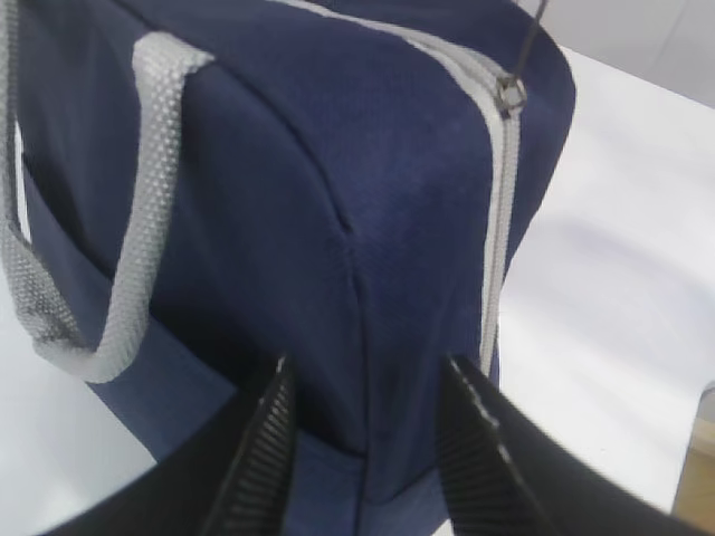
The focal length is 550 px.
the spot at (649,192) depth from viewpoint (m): 0.563
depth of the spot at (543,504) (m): 0.066
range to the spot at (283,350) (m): 0.136
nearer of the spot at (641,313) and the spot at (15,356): spot at (15,356)
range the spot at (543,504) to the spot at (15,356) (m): 0.323
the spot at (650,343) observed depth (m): 0.417
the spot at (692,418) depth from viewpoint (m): 0.376
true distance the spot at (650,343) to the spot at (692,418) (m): 0.060
